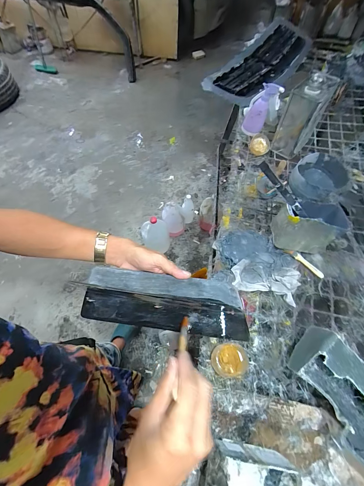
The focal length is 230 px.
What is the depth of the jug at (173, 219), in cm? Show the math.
Endpoints: (167, 202), (179, 235)
Real size ≈ 23.1 cm
Size in pixels = √((179 - 167)² + (235 - 202)²) = 35 px
Depth = focal length · real size / size in pixels = 230 · 23.1 / 35 = 151.8 cm
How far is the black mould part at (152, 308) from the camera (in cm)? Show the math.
Endpoints: (75, 283), (242, 306)
Real size ≈ 28.2 cm
Size in pixels = √((242 - 75)² + (306 - 283)²) = 169 px
Depth = focal length · real size / size in pixels = 230 · 28.2 / 169 = 38.4 cm
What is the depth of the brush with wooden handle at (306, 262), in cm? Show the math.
Endpoints: (286, 250), (323, 278)
Real size ≈ 14.9 cm
Size in pixels = √((323 - 286)² + (278 - 250)²) = 46 px
Depth = focal length · real size / size in pixels = 230 · 14.9 / 46 = 74.5 cm
